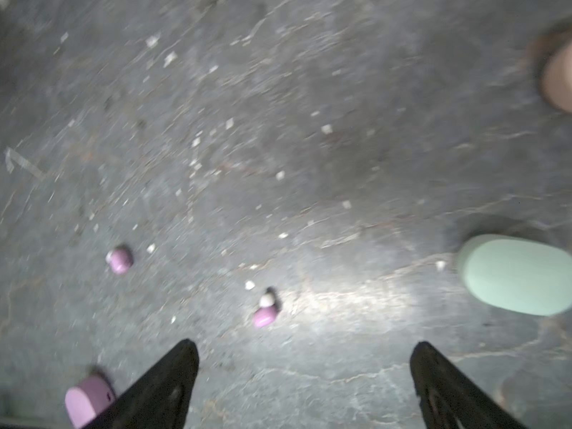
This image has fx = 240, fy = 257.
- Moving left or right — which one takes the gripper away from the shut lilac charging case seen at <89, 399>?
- right
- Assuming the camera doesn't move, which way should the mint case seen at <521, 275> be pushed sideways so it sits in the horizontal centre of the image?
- left
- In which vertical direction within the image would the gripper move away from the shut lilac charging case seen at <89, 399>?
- up
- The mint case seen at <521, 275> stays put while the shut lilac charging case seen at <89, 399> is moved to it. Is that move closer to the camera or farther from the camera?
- closer
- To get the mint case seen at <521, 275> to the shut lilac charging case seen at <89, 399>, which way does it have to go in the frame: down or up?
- down
